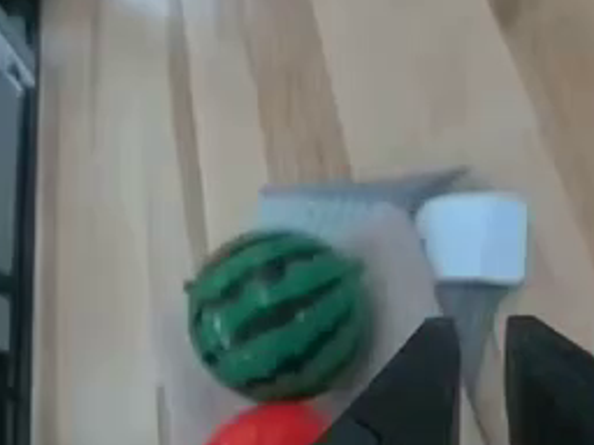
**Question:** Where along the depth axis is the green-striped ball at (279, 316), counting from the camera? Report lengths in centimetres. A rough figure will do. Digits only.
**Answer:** 24

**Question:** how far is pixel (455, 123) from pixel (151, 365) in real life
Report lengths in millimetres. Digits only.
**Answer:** 194

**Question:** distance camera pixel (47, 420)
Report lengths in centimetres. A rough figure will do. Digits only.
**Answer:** 43

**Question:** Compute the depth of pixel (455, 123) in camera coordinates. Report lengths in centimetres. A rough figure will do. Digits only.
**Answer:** 32

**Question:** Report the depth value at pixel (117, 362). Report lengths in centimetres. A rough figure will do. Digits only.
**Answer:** 41

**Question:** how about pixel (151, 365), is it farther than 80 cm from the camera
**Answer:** No.

